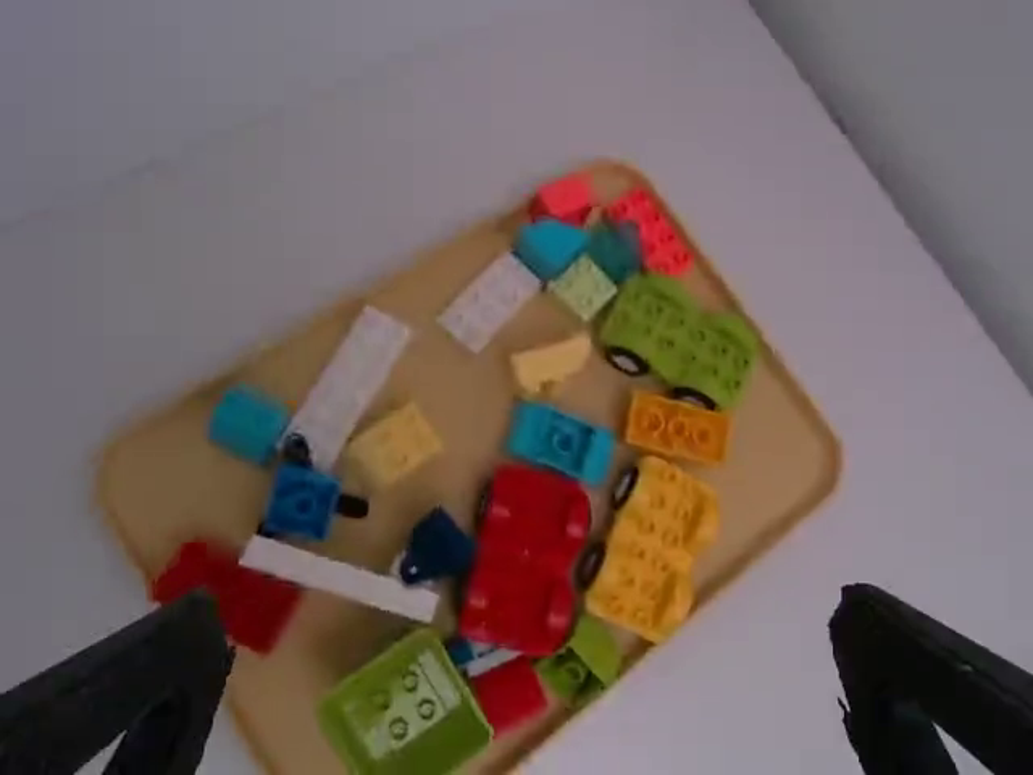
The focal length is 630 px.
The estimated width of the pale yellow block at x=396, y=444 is 4.5 cm.
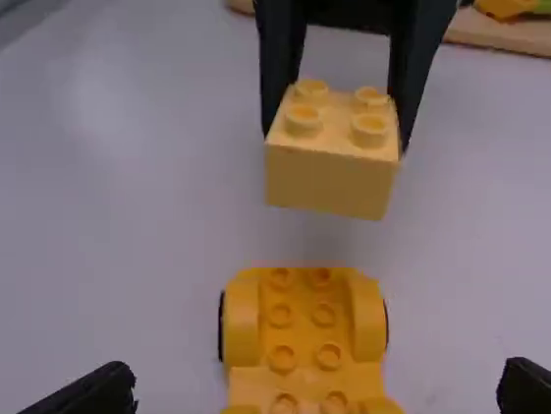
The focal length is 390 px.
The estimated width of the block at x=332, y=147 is 3.1 cm.
